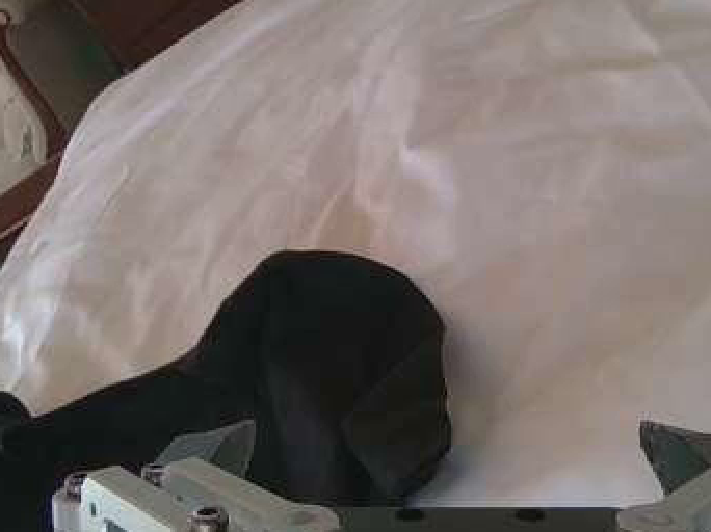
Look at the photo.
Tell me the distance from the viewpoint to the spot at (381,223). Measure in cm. The depth is 61.1 cm.
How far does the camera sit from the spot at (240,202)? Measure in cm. Maybe 79.8 cm.
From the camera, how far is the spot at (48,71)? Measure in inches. 119.1 in, roughly.
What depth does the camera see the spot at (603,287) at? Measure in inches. Estimated at 16.8 in.
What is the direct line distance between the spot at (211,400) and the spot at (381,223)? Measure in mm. Close to 179 mm.
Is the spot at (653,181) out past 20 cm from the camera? yes
